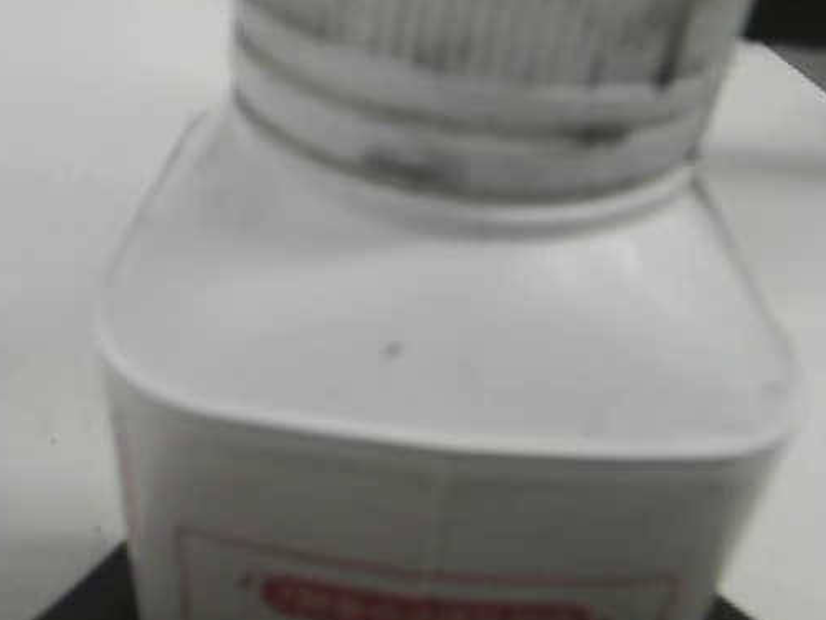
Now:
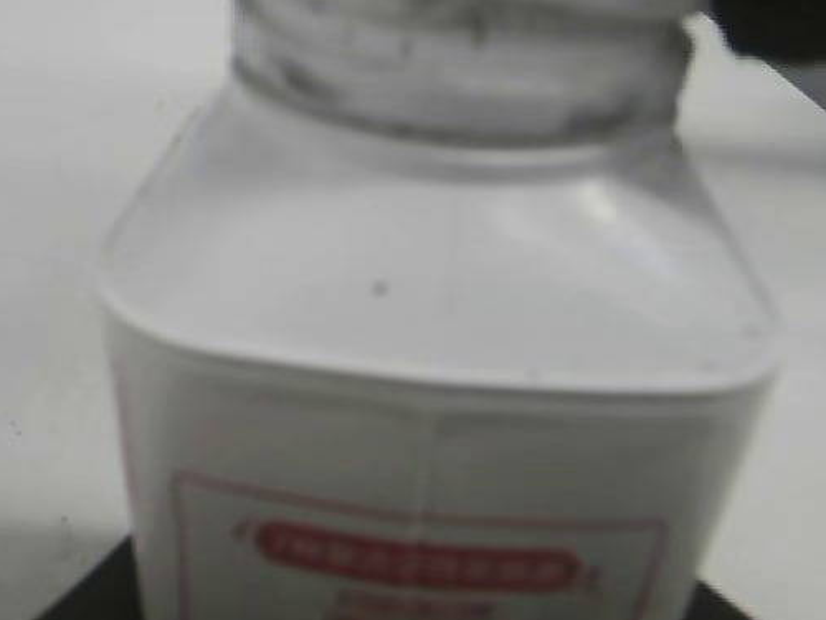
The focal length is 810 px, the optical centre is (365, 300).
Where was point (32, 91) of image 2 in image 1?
[63, 107]
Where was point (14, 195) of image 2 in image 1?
[45, 210]
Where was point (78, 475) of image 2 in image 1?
[108, 489]
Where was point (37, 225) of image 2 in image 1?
[68, 240]
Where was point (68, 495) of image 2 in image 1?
[99, 509]
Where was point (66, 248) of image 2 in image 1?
[97, 263]
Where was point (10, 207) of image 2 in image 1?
[42, 222]
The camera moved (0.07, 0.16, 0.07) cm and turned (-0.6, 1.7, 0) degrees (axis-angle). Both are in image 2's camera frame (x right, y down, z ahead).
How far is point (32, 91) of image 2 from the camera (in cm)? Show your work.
Match in image 1: (63, 107)
Lens distortion: small
Without the rotation = (63, 107) rotated by (0.6, -1.7, 0) degrees = (34, 96)
Disparity in y = 96 - 91 = 5 px, too small to triangulate
Depth by eye ≈ 30.6 cm
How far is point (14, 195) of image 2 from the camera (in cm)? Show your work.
Match in image 1: (45, 210)
Lens distortion: small
Without the rotation = (45, 210) rotated by (0.6, -1.7, 0) degrees = (16, 200)
Disparity in y = 200 - 195 = 5 px, too small to triangulate
Depth by eye ≈ 24.3 cm
